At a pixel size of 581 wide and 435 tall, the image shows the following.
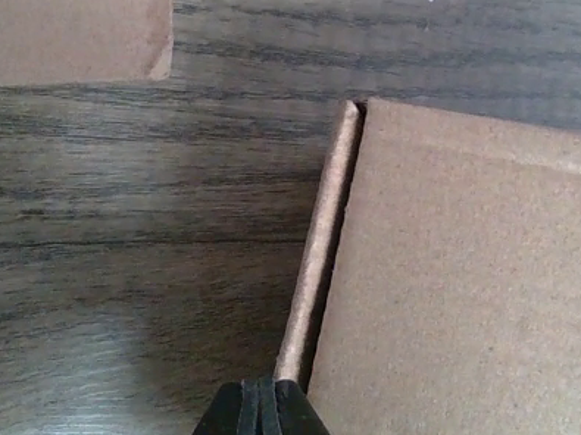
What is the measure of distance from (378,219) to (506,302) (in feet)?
0.084

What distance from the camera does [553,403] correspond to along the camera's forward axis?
0.100m

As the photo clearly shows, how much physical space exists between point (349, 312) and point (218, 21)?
74 millimetres

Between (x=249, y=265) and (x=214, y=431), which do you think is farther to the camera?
(x=249, y=265)

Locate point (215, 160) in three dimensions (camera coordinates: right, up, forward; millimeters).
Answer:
(-17, 13, 132)

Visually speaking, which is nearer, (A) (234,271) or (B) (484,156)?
(B) (484,156)

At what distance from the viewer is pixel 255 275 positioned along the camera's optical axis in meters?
0.140

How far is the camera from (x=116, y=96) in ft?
0.390

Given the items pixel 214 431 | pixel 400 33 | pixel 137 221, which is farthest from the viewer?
pixel 400 33

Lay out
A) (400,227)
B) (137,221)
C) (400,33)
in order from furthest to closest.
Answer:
1. (400,33)
2. (137,221)
3. (400,227)

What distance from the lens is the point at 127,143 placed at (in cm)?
12.1

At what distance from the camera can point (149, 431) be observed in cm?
12.8

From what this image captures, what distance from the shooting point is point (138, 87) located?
0.121 metres

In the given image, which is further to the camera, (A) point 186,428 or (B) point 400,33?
(B) point 400,33

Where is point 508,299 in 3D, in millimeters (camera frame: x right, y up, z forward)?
(36, -14, 99)

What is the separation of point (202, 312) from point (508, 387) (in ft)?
0.218

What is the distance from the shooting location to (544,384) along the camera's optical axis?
0.100 metres

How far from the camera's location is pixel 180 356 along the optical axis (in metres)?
0.131

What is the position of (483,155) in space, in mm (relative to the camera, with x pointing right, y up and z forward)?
(32, 10, 98)

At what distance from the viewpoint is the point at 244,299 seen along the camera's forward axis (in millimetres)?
139

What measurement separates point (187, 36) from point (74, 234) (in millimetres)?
50

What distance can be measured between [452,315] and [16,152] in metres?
0.086
